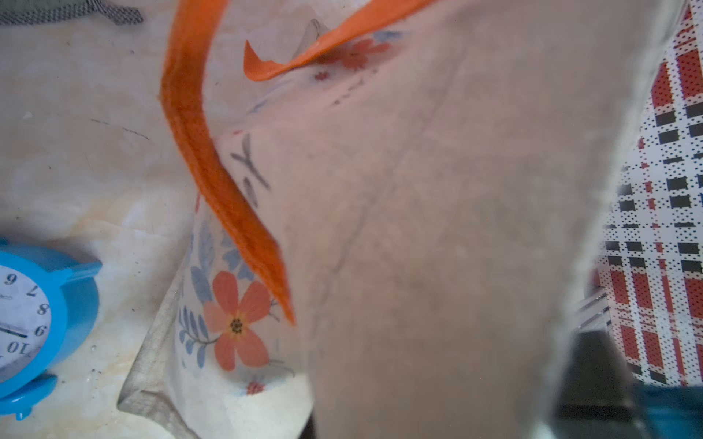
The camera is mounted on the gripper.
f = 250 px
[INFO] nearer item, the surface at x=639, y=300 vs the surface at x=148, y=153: surface at x=148, y=153
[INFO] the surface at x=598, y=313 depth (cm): 54.1
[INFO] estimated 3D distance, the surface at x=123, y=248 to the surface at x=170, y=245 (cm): 3.8
